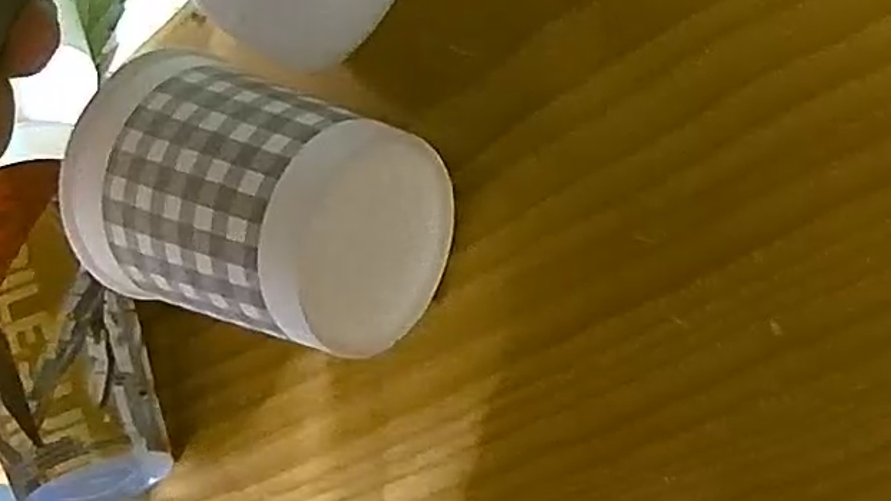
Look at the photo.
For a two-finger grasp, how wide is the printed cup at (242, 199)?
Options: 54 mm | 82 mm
54 mm
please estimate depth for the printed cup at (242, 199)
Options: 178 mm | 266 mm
178 mm
